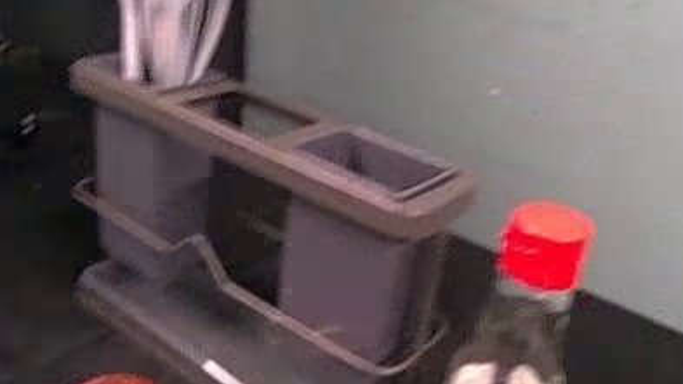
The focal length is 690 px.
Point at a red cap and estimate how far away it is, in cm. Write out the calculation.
Pixel: (546, 238)
Edge pixels: (502, 233), (584, 256)
Span in the image = √((584 − 502)² + (256 − 233)²) = 85 px
Actual span ≈ 3.0 cm
Distance from the camera = focal length × actual span ÷ span in the image = 690 × 3.0 ÷ 85 = 24.4 cm
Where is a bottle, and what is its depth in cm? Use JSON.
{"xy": [511, 364], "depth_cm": 26.8}
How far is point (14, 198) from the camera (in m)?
0.567
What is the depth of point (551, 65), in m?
0.809
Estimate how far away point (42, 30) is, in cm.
94.0
